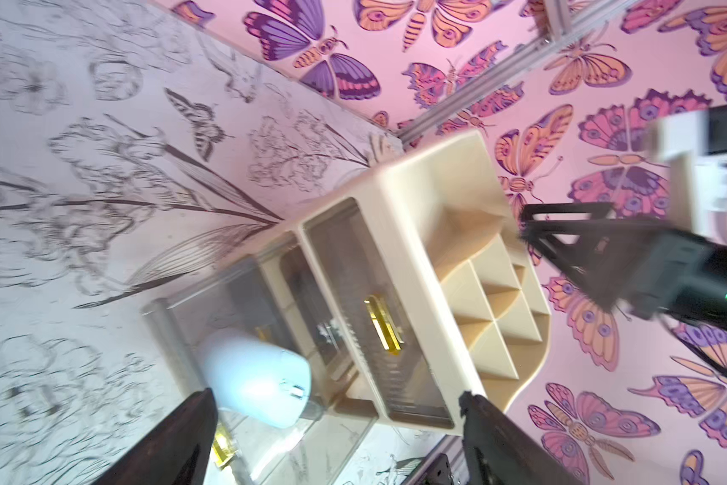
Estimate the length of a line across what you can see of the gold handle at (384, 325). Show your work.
True size ≈ 5.2 cm
Edge pixels: (370, 295), (397, 354)
Size in the image = √((397 − 370)² + (354 − 295)²) = 65 px
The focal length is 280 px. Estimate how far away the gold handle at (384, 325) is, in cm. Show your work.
Depth = focal length × true size / size in the image = 280 × 5.2 / 65 = 22.4 cm
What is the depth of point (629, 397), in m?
0.519
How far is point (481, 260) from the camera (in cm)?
25.9
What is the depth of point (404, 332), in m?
0.220
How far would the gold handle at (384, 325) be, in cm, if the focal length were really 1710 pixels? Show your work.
Depth = focal length × true size / size in the image = 1710 × 5.2 / 65 = 136.8 cm
